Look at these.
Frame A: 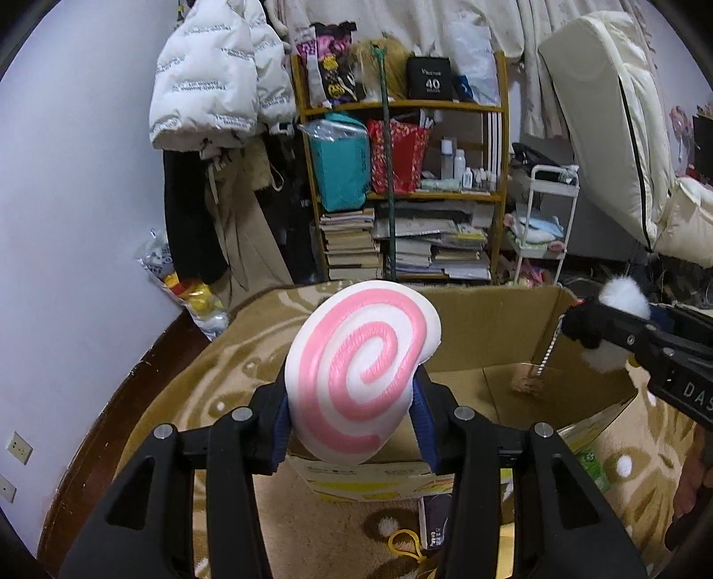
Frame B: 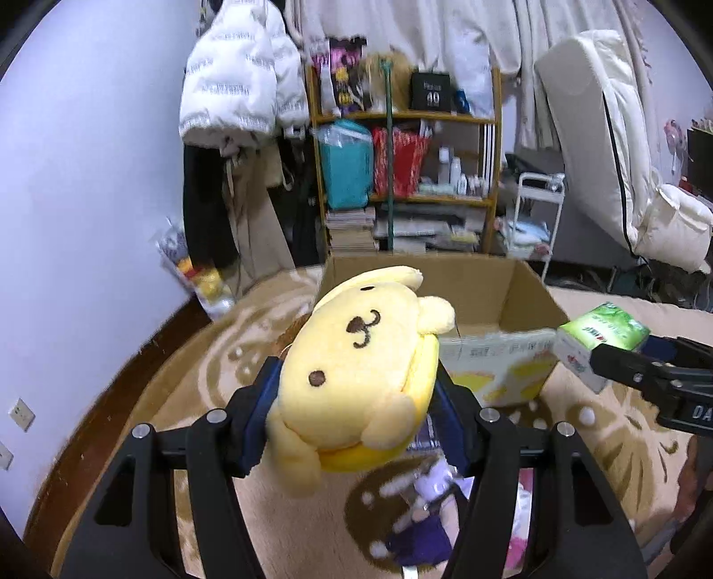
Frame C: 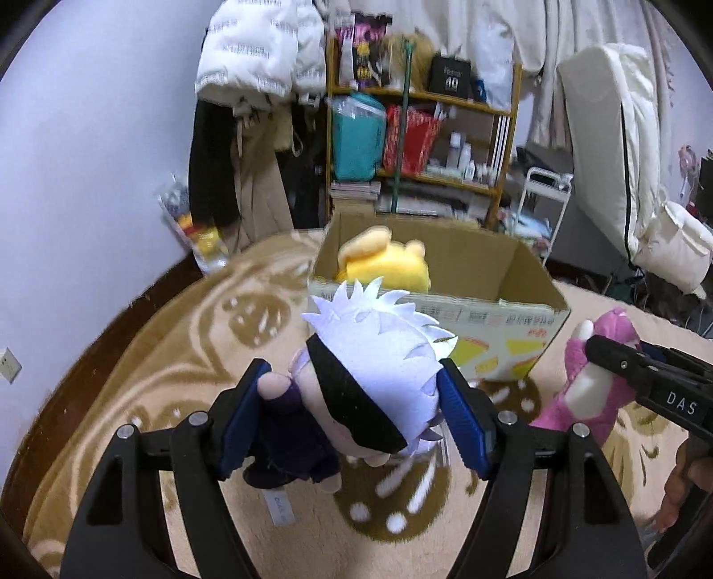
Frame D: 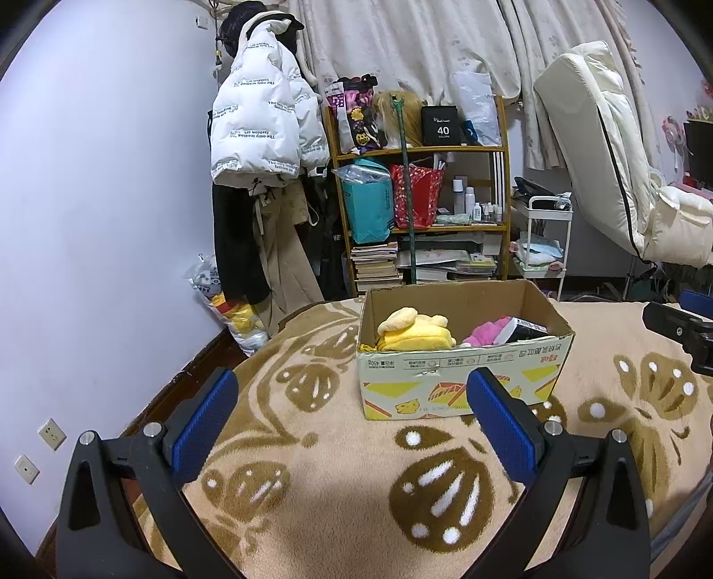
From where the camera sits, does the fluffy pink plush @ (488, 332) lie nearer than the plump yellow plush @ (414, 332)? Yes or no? no
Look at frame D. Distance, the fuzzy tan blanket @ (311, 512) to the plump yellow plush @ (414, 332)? 8.4 inches
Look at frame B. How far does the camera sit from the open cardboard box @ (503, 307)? Maybe 13.5 inches.
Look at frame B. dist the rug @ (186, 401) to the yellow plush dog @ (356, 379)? Around 12.7 inches.
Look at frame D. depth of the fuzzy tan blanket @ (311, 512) It's about 8.2 inches away.
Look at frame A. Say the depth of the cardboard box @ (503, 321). The depth is 9.6 inches.
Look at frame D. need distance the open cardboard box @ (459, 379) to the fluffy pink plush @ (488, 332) Roughly 3.9 inches.
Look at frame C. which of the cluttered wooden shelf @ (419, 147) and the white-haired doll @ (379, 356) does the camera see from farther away The cluttered wooden shelf is deeper.
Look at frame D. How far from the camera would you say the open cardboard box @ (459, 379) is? Roughly 10.2 inches from the viewpoint.
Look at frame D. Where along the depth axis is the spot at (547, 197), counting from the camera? The spot at (547, 197) sits about 29.3 inches away.
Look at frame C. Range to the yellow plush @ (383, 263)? 7.6 inches or so.
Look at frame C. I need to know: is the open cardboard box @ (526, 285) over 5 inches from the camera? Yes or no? yes
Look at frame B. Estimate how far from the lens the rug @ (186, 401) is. It's about 11.5 inches away.
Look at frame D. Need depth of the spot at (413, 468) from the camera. Roughly 9.6 inches from the viewpoint.
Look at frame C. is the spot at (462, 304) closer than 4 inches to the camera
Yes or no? no
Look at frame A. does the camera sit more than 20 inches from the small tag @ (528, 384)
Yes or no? no
